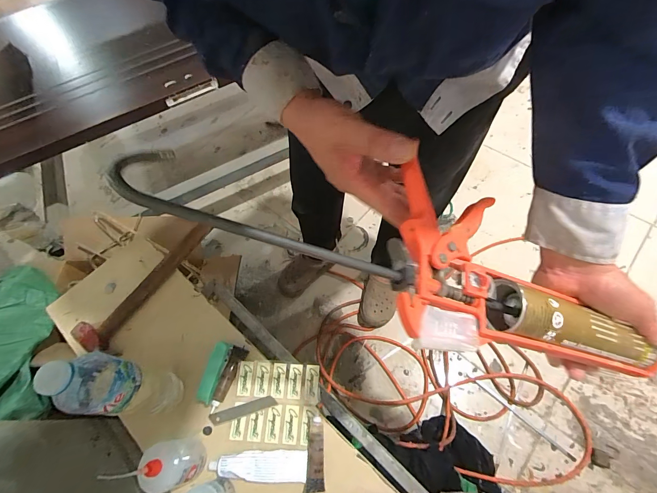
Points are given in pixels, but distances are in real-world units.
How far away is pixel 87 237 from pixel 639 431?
1.623 meters

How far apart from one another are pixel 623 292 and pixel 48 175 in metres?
1.545

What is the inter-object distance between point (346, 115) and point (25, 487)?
2.221ft

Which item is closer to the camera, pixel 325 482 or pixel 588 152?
pixel 588 152

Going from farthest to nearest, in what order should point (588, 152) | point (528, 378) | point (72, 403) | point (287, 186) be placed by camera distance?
point (287, 186)
point (528, 378)
point (72, 403)
point (588, 152)

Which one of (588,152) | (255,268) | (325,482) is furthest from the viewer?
(255,268)

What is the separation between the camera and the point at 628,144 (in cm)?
26.0

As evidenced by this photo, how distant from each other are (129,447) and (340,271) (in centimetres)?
72.9

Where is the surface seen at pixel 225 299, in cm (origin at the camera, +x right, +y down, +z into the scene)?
(-19.8, 10.0, 61.7)

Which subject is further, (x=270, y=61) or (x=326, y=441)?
(x=326, y=441)

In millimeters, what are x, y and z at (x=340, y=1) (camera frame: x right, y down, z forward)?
(8, -173, 226)

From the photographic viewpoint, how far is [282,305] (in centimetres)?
110.7

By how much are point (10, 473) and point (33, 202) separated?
719 mm

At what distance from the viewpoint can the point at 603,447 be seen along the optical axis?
838mm

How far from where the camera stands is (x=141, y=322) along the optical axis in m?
0.570

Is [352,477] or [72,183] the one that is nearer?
[352,477]

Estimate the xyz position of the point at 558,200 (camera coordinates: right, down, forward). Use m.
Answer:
(0.220, -0.044, 0.307)

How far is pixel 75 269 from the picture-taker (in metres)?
0.946

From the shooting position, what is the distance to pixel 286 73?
1.000 feet

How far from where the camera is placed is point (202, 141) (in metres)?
1.473

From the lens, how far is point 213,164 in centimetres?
143.8

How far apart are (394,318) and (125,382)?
812 millimetres

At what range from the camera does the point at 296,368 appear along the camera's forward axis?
20.09 inches
